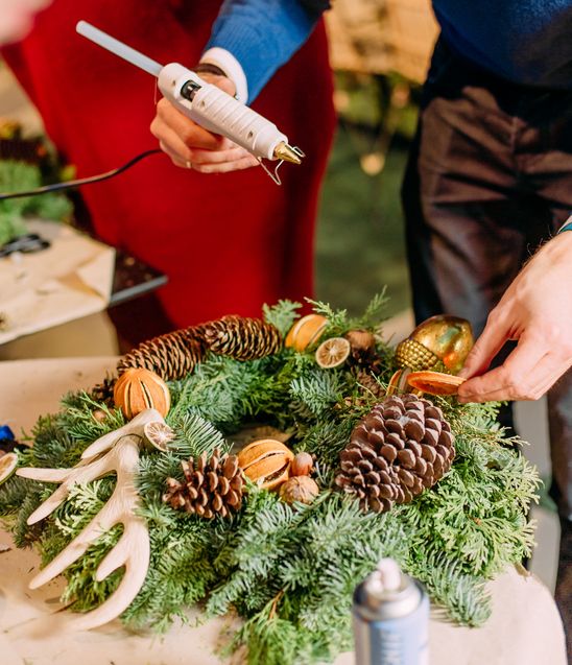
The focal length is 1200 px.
Input: The large pine cone seen at (396, 452) — how wide is it in reality? Answer in a sentence.
Output: The large pine cone seen at (396, 452) is approximately 8.9 centimeters in width.
Input: How wide does the spray can cap measure? Answer in a sentence.
Output: The spray can cap is approximately 5.0 centimeters in width.
Input: Distance between the hot glue gun seen at (208, 104) and the large pine cone seen at (396, 452) please
Answer in a sentence.
Output: In the real scene, the hot glue gun seen at (208, 104) and the large pine cone seen at (396, 452) are separated by 43.3 centimeters, point to point.
